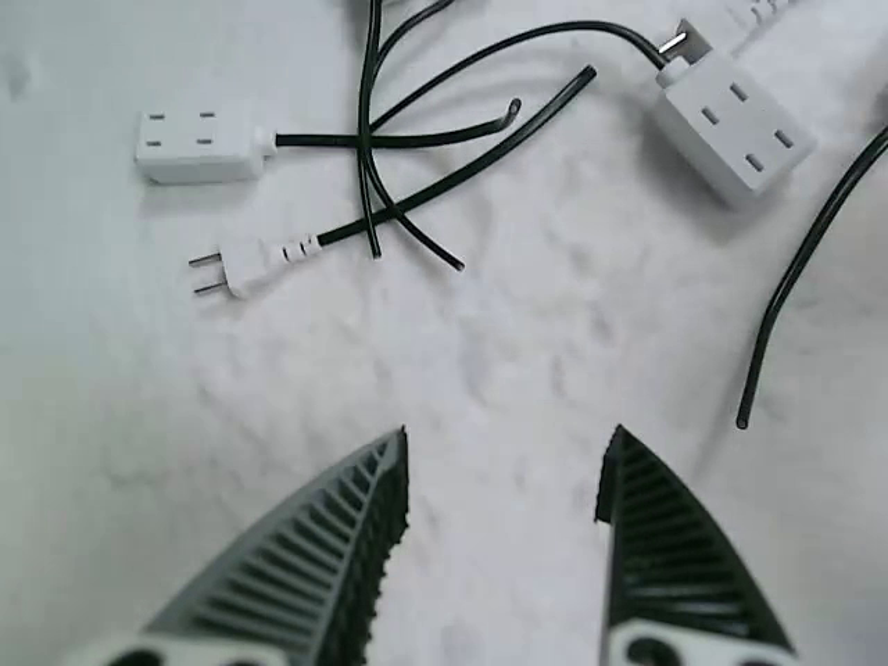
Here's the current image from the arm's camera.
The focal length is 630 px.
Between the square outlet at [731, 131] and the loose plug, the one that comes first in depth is the square outlet.
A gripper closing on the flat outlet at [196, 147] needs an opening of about 2.9 centimetres.
